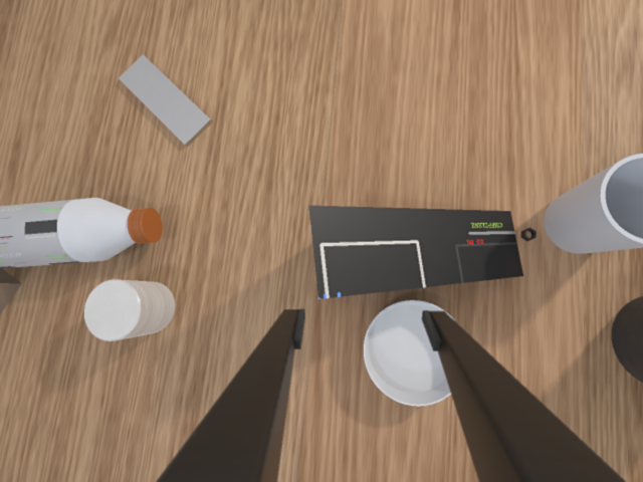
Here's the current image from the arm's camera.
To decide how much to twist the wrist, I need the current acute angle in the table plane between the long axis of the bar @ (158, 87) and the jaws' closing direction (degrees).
44°
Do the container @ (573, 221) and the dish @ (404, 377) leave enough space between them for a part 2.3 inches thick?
yes
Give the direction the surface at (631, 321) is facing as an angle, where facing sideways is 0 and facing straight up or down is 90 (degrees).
0°
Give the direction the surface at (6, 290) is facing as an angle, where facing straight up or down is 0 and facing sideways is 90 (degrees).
90°
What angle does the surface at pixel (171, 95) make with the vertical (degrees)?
90°
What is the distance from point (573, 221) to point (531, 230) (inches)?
1.5 inches
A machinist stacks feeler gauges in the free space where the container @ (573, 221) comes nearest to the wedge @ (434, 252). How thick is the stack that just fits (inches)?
0.9 inches
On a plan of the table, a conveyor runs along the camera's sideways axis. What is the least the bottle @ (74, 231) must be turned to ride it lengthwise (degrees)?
3°
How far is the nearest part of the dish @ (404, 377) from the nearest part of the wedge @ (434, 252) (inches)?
0.3 inches
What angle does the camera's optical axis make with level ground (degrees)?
79°
